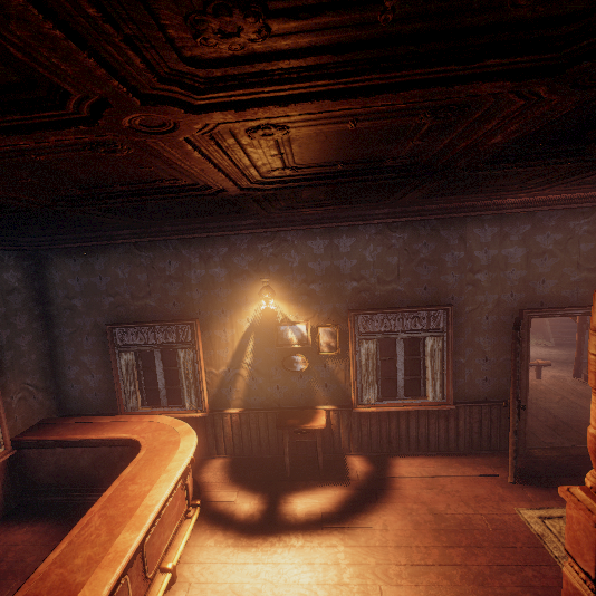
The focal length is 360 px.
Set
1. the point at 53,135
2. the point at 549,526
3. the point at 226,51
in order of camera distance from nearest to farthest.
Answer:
the point at 226,51
the point at 53,135
the point at 549,526

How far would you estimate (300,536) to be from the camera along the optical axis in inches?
166

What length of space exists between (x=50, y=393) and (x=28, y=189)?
4.83 metres

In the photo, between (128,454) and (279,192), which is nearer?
(279,192)

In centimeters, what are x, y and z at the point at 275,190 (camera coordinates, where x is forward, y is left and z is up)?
(324, 21, 96)

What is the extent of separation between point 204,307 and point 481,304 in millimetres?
4338

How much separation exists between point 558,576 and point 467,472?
172 cm

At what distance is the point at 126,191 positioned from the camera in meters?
2.79

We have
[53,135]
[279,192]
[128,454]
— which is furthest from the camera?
[128,454]

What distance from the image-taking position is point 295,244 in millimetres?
5601

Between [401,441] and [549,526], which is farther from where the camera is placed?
[401,441]

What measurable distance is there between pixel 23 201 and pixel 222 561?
4152mm

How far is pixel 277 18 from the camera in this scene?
3.06 feet

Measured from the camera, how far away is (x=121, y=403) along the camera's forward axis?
596cm

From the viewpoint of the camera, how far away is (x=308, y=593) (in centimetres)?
349

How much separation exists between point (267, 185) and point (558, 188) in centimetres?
378

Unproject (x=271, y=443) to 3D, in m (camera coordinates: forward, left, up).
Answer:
(5.96, 0.46, -2.48)

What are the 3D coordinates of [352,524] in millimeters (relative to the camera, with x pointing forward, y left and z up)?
(4372, -666, -2821)

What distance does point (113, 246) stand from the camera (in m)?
5.72

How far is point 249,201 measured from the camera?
12.3 ft

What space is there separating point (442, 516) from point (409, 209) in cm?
415

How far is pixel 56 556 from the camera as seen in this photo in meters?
2.88

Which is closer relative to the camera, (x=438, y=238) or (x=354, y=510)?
(x=354, y=510)
